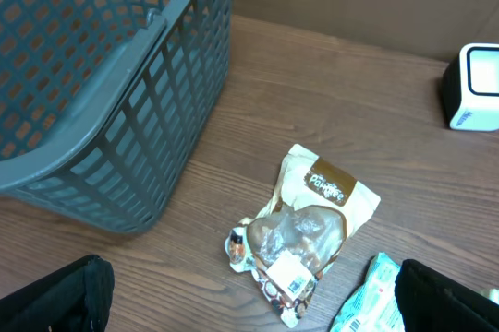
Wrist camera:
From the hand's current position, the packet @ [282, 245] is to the right.
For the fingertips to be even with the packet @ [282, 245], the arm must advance 232 millimetres.
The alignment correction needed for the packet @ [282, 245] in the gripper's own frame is 40 millimetres to the right and 190 millimetres down.
